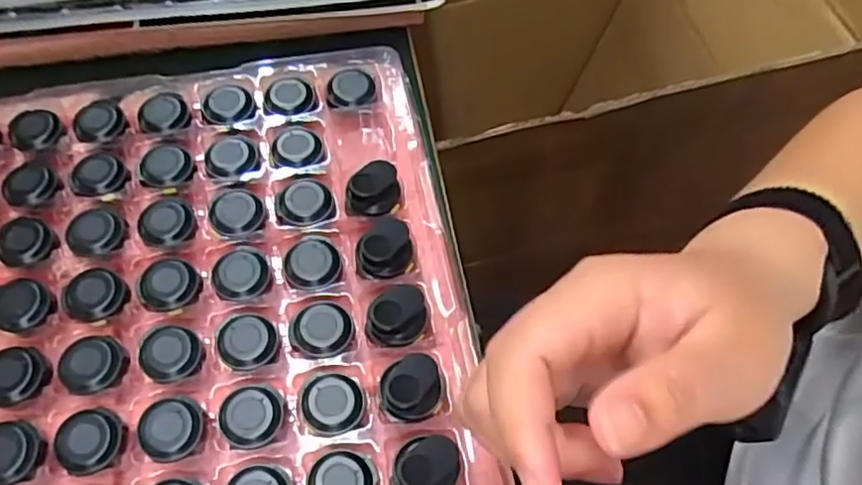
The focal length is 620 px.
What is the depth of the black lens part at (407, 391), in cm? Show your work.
Edges: (413, 353), (413, 422)
Physical span ≈ 3.1 cm
Apparent span = 422 − 353 = 69 px
Depth = focal length × physical span / apparent span = 620 × 3.1 / 69 = 27.9 cm
